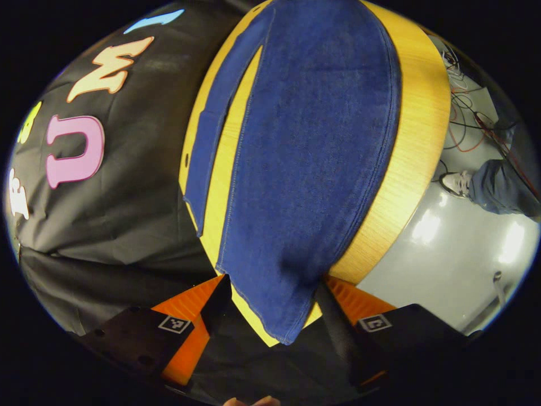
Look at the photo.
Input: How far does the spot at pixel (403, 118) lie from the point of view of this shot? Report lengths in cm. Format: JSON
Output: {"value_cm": 7.9}
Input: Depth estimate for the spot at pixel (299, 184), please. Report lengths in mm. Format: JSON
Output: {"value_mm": 151}
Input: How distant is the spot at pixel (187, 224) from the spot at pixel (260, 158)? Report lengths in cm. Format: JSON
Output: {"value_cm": 70.4}
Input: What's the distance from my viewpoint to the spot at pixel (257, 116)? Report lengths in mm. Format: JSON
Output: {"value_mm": 197}
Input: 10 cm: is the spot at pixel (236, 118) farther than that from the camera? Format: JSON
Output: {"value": true}
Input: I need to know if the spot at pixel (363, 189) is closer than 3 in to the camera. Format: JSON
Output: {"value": false}
